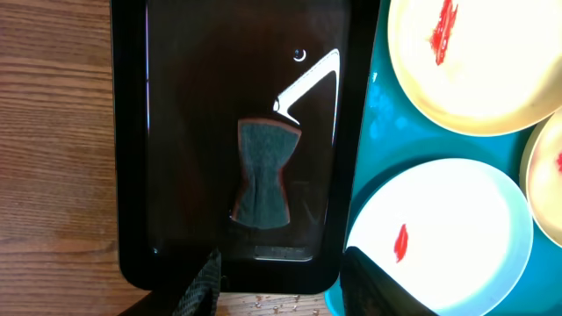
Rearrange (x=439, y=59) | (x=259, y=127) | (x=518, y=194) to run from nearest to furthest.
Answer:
1. (x=259, y=127)
2. (x=439, y=59)
3. (x=518, y=194)

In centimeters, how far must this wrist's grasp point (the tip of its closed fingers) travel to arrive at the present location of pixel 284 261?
20.3

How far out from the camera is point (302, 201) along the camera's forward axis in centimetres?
27.4

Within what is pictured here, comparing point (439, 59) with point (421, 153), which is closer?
point (439, 59)

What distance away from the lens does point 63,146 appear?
24.9 cm

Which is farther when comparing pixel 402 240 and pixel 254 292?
pixel 402 240

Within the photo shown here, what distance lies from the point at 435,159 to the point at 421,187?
3.1 cm

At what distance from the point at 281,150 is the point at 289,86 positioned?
59 mm

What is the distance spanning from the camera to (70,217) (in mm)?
263

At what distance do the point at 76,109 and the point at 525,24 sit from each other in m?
0.394

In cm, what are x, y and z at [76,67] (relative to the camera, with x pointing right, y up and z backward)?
(-17.2, 7.7, -23.7)

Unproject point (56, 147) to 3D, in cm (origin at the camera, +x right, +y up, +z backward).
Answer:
(-19.9, 1.0, -24.9)

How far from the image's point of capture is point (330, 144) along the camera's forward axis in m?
0.264

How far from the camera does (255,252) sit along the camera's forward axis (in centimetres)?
28.3

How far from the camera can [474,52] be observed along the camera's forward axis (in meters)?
0.251

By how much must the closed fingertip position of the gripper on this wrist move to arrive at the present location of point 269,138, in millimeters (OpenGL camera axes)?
(-10, 50, -134)

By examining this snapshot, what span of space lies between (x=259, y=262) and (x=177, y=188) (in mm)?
108

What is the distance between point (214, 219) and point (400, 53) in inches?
8.83

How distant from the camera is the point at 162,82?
0.242 metres

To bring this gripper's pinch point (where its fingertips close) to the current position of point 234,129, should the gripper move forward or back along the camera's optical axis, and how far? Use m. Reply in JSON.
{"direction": "forward", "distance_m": 0.159}

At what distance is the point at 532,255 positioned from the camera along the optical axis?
1.002 feet

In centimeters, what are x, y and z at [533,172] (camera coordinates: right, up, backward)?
(24.5, -1.3, -27.6)

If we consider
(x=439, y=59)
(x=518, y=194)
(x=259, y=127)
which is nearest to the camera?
(x=259, y=127)

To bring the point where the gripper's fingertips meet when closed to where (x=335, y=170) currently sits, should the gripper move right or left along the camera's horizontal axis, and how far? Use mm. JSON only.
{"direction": "right", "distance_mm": 50}

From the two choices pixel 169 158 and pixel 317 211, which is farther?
pixel 317 211

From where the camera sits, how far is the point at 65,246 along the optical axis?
26.9 cm

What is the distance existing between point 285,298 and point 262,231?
3.21 inches
